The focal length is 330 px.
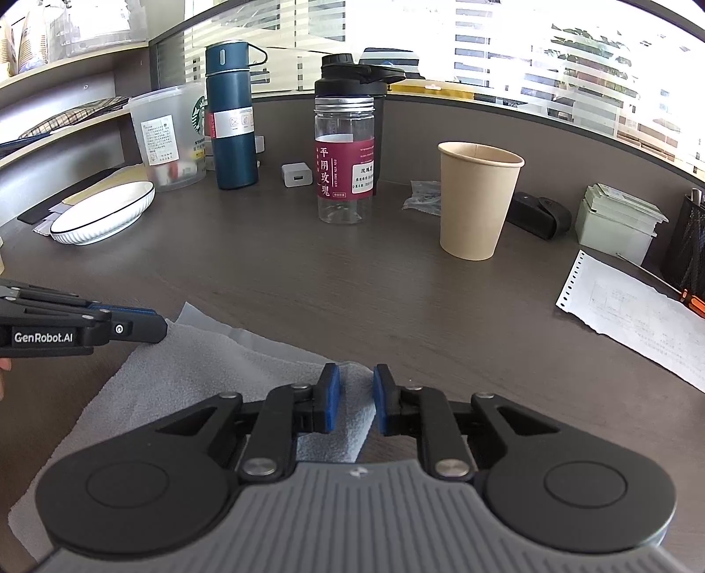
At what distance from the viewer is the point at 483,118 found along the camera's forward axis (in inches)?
13.90

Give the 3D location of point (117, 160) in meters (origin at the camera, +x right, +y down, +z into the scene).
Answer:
(-0.777, -0.432, 0.794)

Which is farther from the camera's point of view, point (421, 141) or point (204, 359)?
point (421, 141)

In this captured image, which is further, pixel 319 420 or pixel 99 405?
pixel 99 405

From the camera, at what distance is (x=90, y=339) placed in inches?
4.92

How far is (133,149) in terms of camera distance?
2.487ft

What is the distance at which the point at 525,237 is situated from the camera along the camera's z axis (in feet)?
1.07

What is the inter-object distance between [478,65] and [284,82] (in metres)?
0.32

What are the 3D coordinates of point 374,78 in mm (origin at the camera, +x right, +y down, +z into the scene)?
(20, -237, 306)

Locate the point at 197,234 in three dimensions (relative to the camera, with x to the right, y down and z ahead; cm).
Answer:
(-17.8, -6.5, 33.4)

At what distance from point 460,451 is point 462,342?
147mm

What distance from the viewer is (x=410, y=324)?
0.21m

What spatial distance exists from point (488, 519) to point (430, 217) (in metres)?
0.35

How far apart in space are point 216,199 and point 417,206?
0.924ft

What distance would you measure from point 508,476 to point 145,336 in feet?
0.68

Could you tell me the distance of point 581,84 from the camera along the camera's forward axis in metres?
0.27

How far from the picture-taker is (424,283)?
0.25m

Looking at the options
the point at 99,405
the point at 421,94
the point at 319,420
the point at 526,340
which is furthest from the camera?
the point at 421,94

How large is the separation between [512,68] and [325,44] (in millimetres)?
279

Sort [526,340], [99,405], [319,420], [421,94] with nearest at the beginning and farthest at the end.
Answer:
[319,420], [99,405], [526,340], [421,94]

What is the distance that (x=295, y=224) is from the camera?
34.7 cm

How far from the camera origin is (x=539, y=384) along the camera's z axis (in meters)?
0.17

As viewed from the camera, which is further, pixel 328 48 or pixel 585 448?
pixel 328 48
